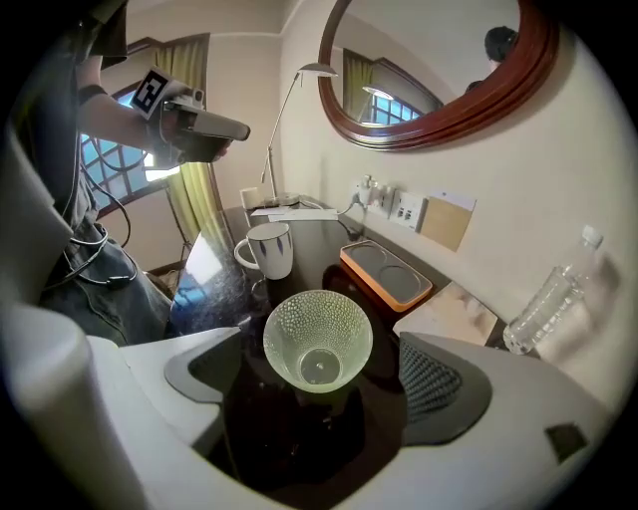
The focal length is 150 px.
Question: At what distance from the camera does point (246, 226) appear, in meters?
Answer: 0.495

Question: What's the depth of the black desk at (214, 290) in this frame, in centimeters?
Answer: 25.3

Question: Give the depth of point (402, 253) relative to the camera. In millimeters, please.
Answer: 367

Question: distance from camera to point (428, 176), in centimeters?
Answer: 27.2

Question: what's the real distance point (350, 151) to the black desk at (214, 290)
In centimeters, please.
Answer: 57.9

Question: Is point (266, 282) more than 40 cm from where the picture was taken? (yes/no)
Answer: no

